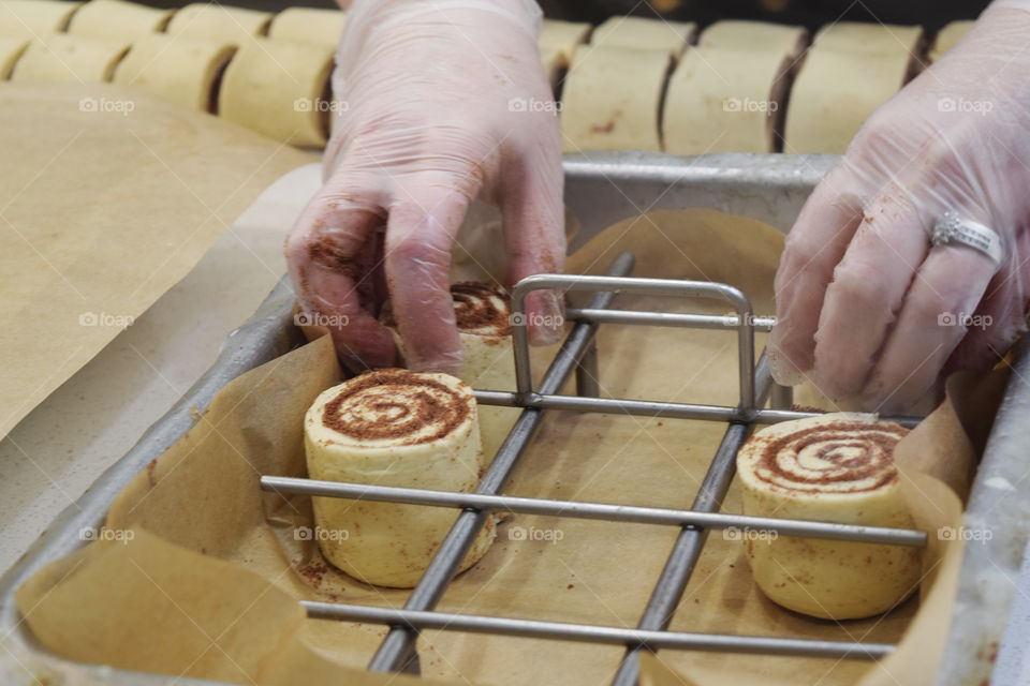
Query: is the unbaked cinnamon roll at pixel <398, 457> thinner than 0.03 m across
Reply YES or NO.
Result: NO
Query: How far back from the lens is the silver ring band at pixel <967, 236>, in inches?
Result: 17.7
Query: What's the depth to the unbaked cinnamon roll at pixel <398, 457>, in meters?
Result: 0.464
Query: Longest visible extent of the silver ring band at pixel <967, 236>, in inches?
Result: 0.8
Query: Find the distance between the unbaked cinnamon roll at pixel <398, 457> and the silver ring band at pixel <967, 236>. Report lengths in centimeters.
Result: 16.4
